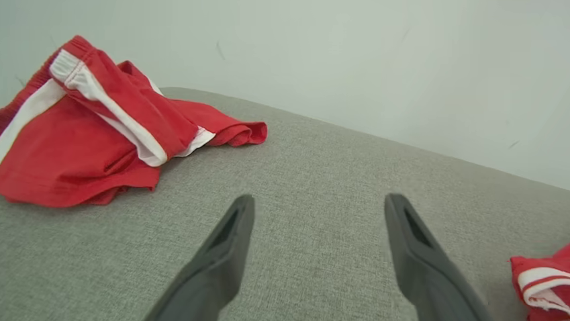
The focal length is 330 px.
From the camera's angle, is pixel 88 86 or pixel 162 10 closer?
pixel 88 86

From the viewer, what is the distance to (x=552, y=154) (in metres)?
0.533

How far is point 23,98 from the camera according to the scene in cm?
25.2

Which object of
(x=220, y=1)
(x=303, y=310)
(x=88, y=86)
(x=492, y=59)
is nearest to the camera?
(x=303, y=310)

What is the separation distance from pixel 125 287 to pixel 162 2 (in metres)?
0.537

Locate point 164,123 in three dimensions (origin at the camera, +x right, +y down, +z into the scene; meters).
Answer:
(-0.093, -0.029, 0.265)

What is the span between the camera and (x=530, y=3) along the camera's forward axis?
17.90 inches

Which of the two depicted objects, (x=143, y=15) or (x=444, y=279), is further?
(x=143, y=15)

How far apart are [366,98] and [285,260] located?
0.421m

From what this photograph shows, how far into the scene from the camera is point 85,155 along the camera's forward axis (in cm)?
23.7

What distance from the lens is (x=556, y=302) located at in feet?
0.542

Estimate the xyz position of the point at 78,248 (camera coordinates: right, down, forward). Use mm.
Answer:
(-124, 53, 205)

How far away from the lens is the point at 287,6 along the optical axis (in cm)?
53.9

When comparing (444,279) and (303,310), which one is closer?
(444,279)

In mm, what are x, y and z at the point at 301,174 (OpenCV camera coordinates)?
(15, 13, 295)

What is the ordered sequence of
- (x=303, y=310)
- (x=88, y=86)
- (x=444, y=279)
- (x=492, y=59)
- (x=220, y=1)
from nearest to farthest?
(x=444, y=279)
(x=303, y=310)
(x=88, y=86)
(x=492, y=59)
(x=220, y=1)

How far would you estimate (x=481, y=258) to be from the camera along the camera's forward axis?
0.235 m

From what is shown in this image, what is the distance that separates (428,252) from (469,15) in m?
0.532

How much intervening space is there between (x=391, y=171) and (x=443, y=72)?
28.8 centimetres

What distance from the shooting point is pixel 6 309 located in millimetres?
171

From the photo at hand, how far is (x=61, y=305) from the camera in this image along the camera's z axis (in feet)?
0.576

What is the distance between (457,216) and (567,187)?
0.459 meters

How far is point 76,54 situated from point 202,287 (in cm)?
22.6
